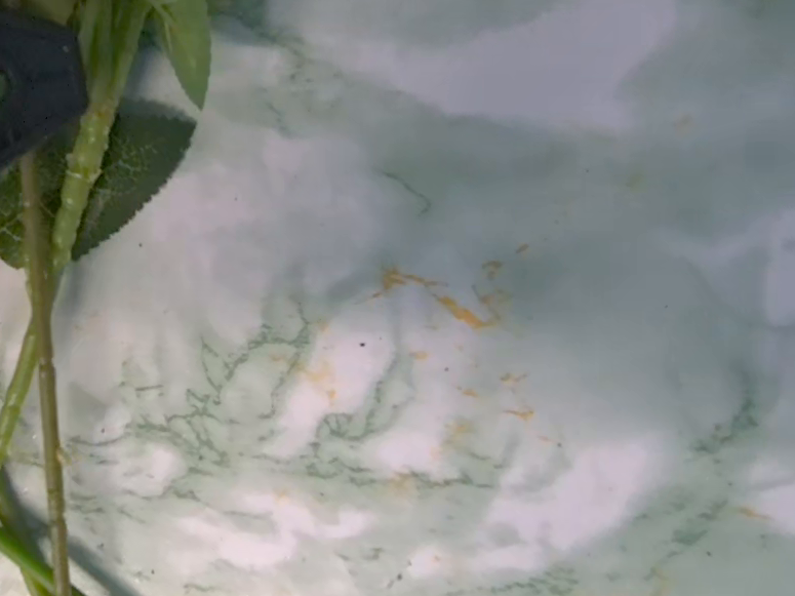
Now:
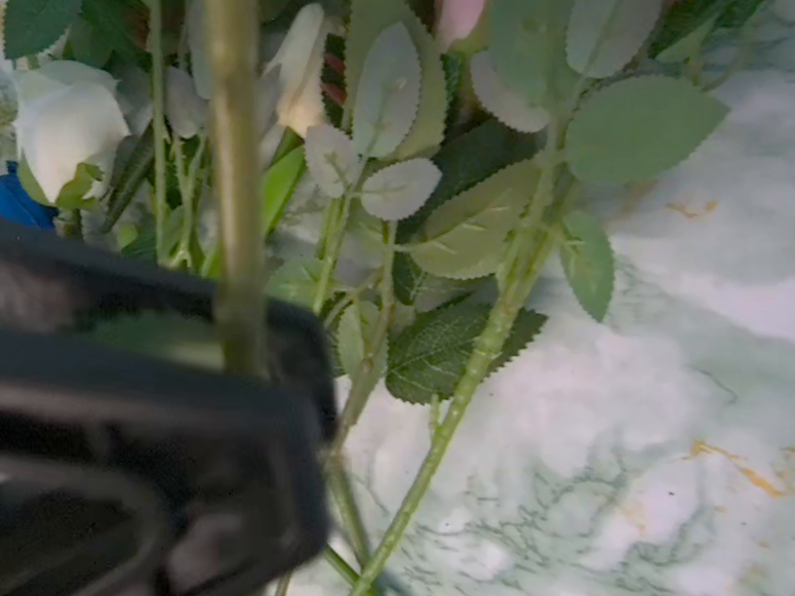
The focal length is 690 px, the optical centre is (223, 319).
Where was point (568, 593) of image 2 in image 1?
[253, 494]
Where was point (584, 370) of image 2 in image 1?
[250, 195]
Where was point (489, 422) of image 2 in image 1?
[142, 282]
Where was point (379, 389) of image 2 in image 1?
out of view
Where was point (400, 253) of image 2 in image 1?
out of view
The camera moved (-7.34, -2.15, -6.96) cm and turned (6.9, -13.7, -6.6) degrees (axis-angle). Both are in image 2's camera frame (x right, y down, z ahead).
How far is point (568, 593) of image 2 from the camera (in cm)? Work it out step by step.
In image 1: (253, 494)
Lens distortion: small, but non-square pixels can throw off triangulation
Estimated depth ≈ 22.9 cm
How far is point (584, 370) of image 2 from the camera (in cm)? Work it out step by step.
In image 1: (250, 195)
Lens distortion: small, but non-square pixels can throw off triangulation
Estimated depth ≈ 23.4 cm
